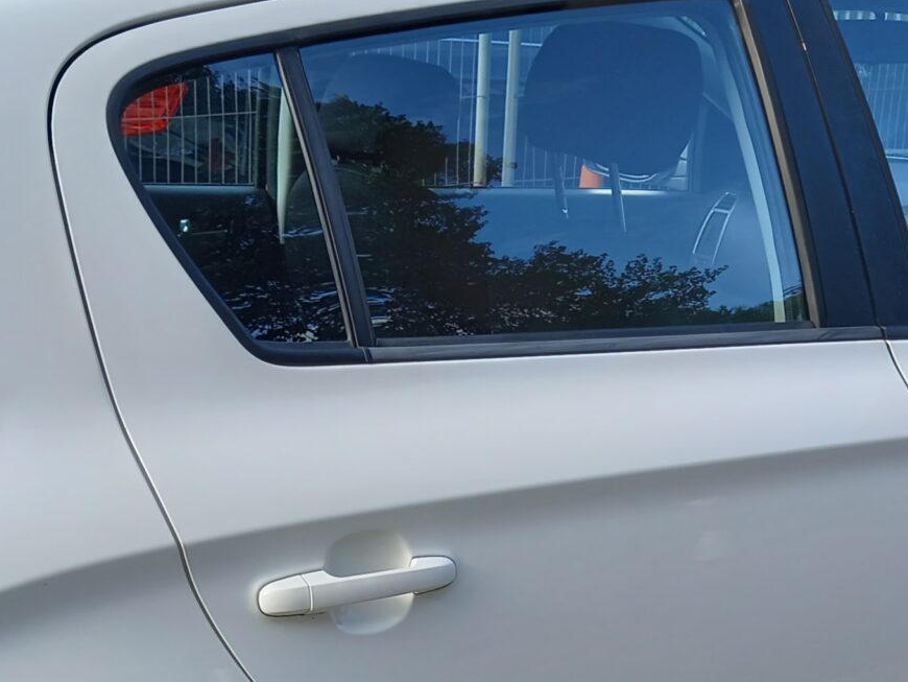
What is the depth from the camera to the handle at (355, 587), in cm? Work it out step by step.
Edges: (257, 603), (455, 565)
Physical size across the line of sight ~ 19.7 cm
Size in the image = sqrt((455 - 257)**2 + (603 - 565)**2) = 202 px
Focal length ~ 1930 px
Distance = focal length * physical size / size in the image = 1930 * 19.7 / 202 = 188.2 cm
